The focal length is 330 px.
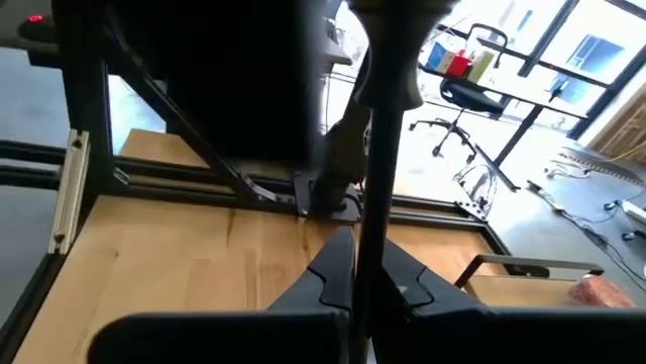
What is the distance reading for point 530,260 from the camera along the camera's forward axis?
1.279ft

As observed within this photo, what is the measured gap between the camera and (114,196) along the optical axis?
1.293ft

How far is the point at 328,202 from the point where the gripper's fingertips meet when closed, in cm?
39.9

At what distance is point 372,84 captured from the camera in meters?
0.067

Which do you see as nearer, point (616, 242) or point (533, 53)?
point (616, 242)

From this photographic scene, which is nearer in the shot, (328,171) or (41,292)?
(41,292)

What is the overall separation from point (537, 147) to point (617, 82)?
117.1cm

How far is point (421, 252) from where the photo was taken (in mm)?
492

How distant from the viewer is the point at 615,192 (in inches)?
133.79

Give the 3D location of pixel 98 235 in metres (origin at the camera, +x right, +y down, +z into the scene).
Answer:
(-0.253, 0.059, 0.355)

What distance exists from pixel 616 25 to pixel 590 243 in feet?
8.305

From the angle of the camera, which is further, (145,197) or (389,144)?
(145,197)

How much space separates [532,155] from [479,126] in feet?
1.995

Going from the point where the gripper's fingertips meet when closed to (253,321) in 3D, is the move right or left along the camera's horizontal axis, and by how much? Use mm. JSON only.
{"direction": "left", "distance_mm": 18}

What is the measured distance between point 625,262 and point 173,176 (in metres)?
3.169

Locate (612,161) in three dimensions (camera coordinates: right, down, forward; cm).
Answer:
(321.4, -22.9, 366.6)

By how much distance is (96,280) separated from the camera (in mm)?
323

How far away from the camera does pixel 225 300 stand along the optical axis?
14.22 inches

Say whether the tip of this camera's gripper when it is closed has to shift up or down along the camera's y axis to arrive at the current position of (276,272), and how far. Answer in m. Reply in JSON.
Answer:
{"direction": "down", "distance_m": 0.096}

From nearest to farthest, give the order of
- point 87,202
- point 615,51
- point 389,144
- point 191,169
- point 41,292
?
point 389,144 → point 41,292 → point 87,202 → point 191,169 → point 615,51

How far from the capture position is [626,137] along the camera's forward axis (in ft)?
11.579

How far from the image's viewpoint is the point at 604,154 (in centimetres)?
369.5

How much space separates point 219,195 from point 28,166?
0.692 feet

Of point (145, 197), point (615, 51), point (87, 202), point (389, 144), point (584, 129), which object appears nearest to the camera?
point (389, 144)

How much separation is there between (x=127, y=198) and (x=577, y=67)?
15.094 feet

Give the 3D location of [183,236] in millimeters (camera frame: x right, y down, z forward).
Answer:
(-177, 66, 394)

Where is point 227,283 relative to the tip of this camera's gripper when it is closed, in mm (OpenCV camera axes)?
(-127, 99, 266)
